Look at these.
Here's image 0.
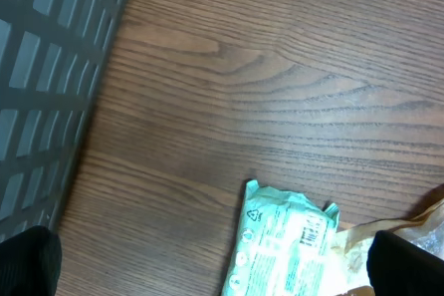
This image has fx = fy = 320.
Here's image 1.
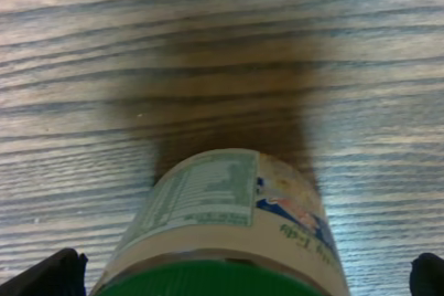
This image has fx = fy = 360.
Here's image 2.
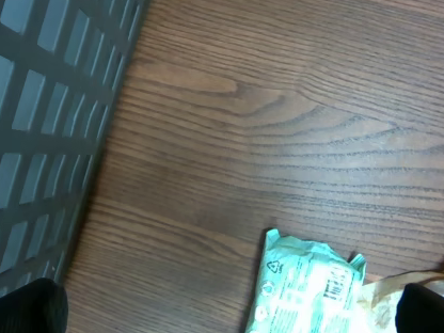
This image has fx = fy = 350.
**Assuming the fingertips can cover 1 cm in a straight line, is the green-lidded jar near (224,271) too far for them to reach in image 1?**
Yes.

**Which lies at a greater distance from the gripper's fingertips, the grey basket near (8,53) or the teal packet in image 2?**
The teal packet.

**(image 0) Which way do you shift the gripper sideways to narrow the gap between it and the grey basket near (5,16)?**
Left.

